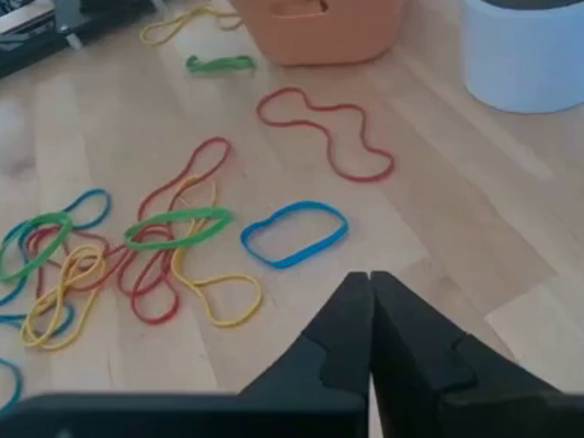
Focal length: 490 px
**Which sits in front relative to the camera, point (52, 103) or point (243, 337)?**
point (243, 337)

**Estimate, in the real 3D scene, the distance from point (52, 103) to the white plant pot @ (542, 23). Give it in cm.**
46.3

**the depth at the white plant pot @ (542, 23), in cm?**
27.6

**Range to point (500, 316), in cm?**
24.4

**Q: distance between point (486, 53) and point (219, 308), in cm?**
23.5

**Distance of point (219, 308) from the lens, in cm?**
29.9

